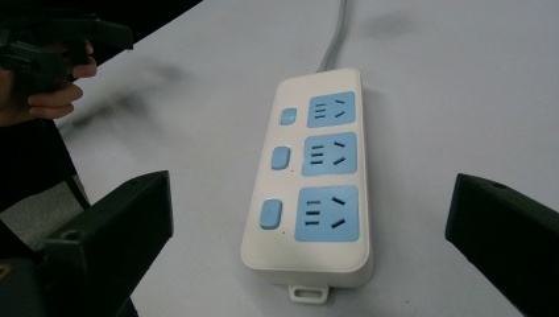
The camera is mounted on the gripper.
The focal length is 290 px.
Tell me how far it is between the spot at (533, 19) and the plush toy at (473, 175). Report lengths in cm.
not in frame

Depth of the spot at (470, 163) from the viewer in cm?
18.1 centimetres

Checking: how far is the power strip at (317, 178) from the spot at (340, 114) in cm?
5.6 centimetres

